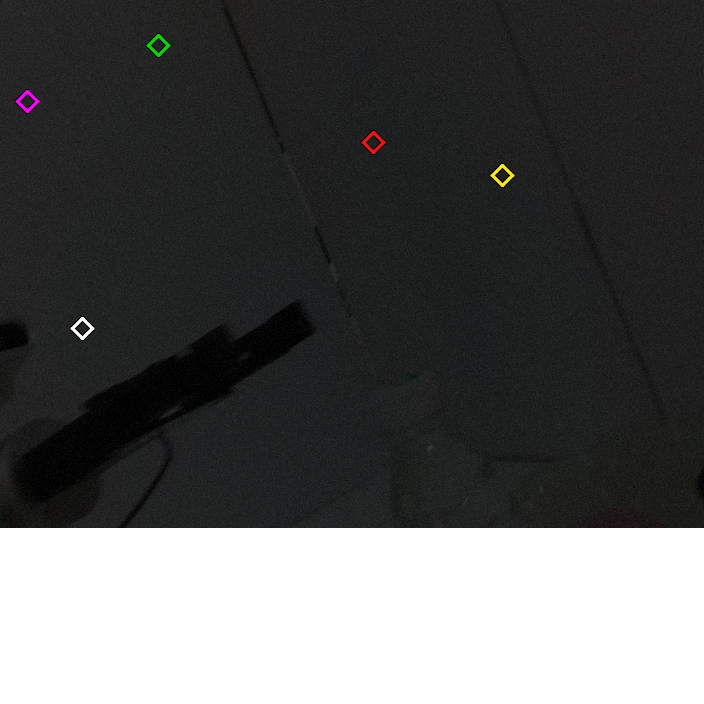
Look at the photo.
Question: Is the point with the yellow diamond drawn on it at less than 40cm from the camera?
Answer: No

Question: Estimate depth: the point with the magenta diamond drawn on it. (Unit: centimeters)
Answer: Approx. 86.4cm

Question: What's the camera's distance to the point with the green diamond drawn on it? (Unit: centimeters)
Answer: Approx. 93.4cm

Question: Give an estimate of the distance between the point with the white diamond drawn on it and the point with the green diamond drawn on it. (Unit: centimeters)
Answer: Approx. 32.6cm

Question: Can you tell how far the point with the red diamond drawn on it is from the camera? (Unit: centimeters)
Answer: Approx. 83.7cm

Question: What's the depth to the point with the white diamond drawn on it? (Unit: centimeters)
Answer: Approx. 85.6cm

